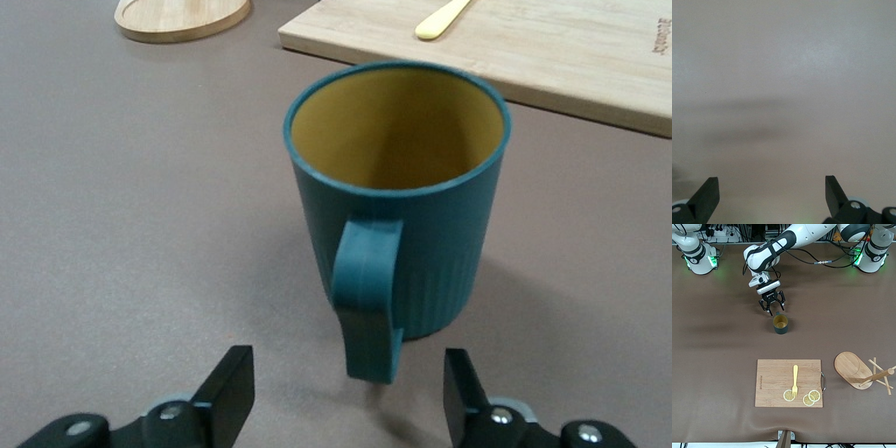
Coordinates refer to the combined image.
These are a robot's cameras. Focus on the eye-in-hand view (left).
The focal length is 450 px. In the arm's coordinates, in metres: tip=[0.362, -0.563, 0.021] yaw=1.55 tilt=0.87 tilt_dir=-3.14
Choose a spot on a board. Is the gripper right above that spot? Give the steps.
Board: at (583, 31)
Where the gripper would land: (348, 382)
Offset right in the picture ≈ 0.187 m
Offset up in the picture ≈ 0.302 m
Picture right, in the arm's axes = (cos(yaw), sin(yaw)) = (cos(1.55), sin(1.55)) = (0.021, 1.000)
Picture up, in the arm's axes = (-sin(yaw), cos(yaw)) = (-1.000, 0.021)
Move = offset right × picture right + offset up × picture up = 0.187 × (0.021, 1.000) + 0.302 × (-1.000, 0.021) = (-0.298, 0.193) m
Target = tip + move = (0.362, -0.563) + (-0.298, 0.193) = (0.064, -0.370) m
Distance to move = √((-0.298)² + 0.193²) = 0.355 m
Lined up (within 0.02 m)? 0.355 ≥ 0.02, so no
